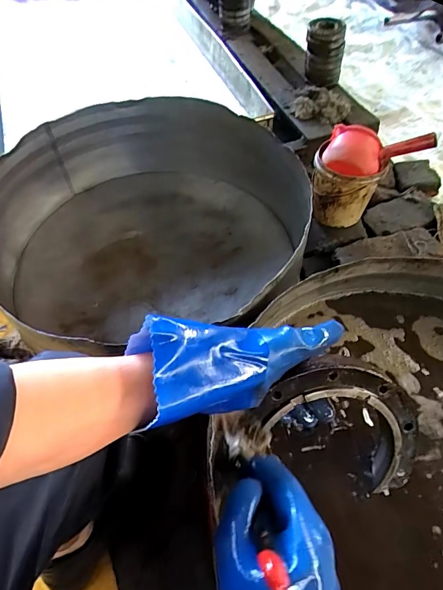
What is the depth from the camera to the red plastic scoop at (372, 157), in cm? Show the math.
Edge pixels: (331, 135), (436, 146)
True size across the view ≈ 25.4 cm
Apparent size = sqrt((436 - 331)^2 + (146 - 135)^2) = 106 px
Focal length ≈ 390 px
Distance = focal length * true size / apparent size = 390 * 25.4 / 106 = 93.5 cm
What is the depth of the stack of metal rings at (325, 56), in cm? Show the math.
Edge pixels: (327, 17), (322, 87)
True size across the view ≈ 23.1 cm
Apparent size = sqrt((327 - 322)^2 + (87 - 17)^2) = 70 px
Distance = focal length * true size / apparent size = 390 * 23.1 / 70 = 128.7 cm
